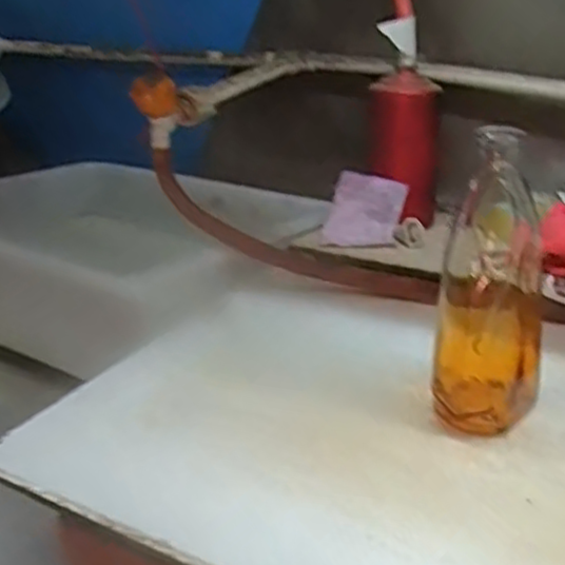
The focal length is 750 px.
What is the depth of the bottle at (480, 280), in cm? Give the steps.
Opposite edges: (498, 125), (482, 436)
True span ≈ 22.8 cm
Apparent span = √((498 - 482)² + (436 - 125)²) = 311 px
Distance from the camera = focal length × true span / apparent span = 750 × 22.8 / 311 = 55.0 cm
